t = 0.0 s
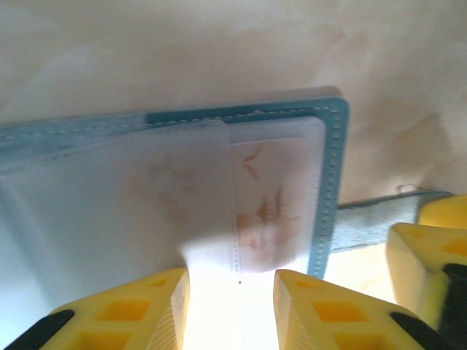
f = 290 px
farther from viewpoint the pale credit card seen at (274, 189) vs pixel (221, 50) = The pale credit card seen at (274, 189)
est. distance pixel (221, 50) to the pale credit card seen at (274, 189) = 4.5 cm
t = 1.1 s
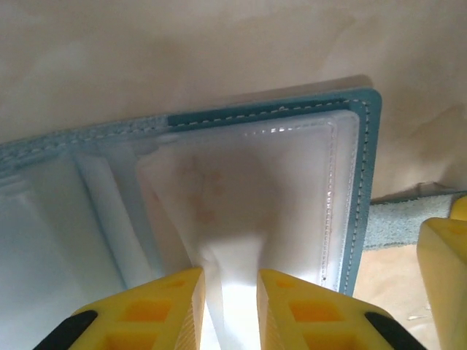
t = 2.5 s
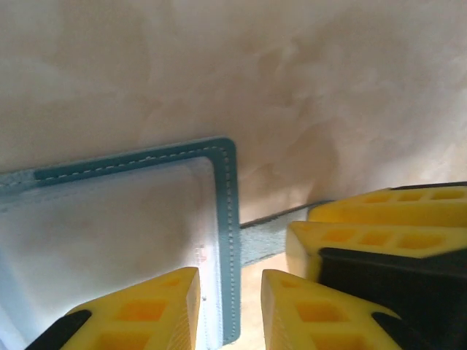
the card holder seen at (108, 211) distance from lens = 9.1 cm
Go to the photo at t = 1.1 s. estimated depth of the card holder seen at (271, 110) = 7.7 cm
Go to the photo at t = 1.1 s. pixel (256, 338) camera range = 12.5 cm
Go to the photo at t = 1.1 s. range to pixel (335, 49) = 7.3 cm
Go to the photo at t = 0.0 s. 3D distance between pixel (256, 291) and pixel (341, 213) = 4.4 cm
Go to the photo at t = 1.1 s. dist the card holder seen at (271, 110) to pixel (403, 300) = 11.6 cm
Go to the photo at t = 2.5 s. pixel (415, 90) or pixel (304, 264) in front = Pixel (304, 264)
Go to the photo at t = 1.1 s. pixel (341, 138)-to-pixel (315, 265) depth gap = 2.3 cm
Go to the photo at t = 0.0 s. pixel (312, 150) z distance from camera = 9.0 cm
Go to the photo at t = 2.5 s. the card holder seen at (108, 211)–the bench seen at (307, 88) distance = 8.0 cm
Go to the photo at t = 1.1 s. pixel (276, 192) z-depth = 9.0 cm
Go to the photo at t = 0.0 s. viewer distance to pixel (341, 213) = 10.7 cm
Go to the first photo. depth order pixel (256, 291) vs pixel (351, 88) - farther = Pixel (256, 291)
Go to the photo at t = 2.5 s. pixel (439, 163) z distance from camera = 16.3 cm
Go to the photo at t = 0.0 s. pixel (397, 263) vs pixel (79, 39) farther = Pixel (397, 263)
